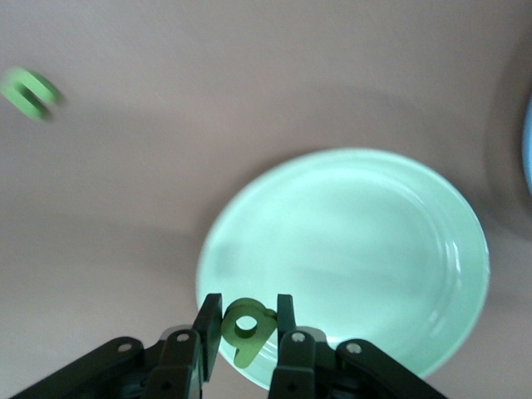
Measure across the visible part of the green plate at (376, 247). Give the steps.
True size ≈ 18.5 cm
Opposite edges: (227, 206), (486, 290)
Apparent size = √((486 - 227)² + (290 - 206)²) = 272 px
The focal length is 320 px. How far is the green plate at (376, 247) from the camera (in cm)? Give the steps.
Depth = focal length · true size / apparent size = 320 · 18.5 / 272 = 21.8 cm
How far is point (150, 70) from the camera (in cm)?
20.0
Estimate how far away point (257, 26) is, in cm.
19.3
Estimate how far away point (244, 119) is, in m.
0.21
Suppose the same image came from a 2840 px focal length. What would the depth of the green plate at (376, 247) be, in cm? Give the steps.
Depth = focal length · true size / apparent size = 2840 · 18.5 / 272 = 193.2 cm
